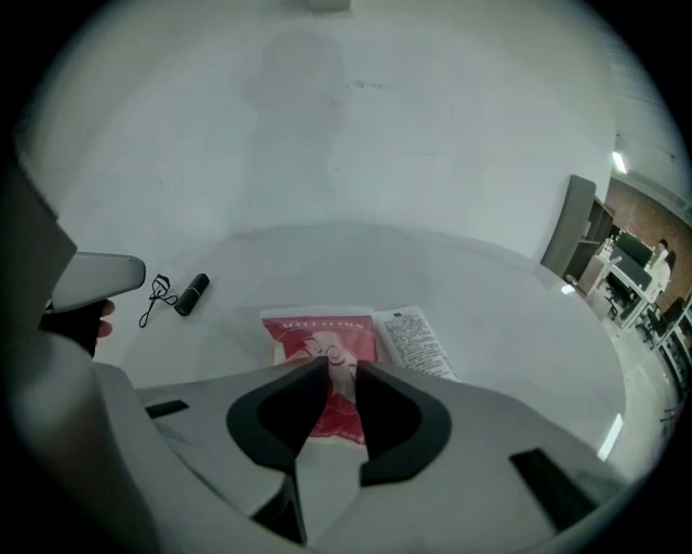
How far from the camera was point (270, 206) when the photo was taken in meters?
0.359

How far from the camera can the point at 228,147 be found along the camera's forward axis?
0.266 meters

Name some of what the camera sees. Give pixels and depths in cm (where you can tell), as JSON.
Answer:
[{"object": "pink sachet", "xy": [320, 337]}, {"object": "white printed tube", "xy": [416, 341], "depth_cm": 11.7}]

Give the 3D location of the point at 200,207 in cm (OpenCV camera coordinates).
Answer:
(-38.7, -18.4, 33.0)

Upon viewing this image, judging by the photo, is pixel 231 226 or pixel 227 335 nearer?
pixel 227 335

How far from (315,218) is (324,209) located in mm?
32

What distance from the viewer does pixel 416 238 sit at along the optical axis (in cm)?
30.9

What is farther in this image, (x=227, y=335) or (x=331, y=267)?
(x=331, y=267)

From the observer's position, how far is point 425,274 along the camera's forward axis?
220mm

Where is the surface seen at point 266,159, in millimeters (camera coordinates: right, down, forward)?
(-176, -261, 297)

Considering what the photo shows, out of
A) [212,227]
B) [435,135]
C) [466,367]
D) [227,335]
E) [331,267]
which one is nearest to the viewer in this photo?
[466,367]

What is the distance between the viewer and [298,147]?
291mm

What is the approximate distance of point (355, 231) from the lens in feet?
1.126

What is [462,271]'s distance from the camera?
0.221 meters

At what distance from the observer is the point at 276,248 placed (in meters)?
0.302

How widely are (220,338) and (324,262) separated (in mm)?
177

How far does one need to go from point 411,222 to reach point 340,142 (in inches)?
9.89

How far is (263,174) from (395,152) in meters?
0.304
